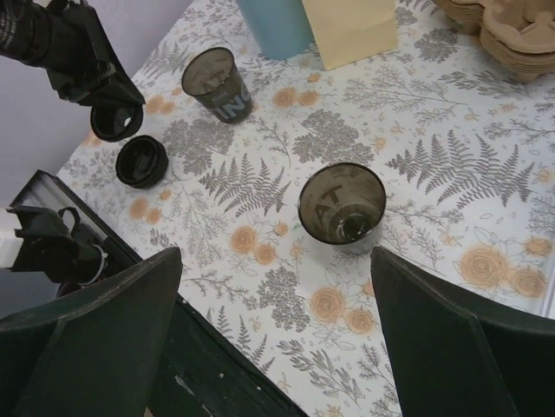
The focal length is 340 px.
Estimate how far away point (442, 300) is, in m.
0.09
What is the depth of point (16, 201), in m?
0.71
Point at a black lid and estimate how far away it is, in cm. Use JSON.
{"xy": [141, 164], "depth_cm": 57.0}
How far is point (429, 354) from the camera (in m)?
0.09
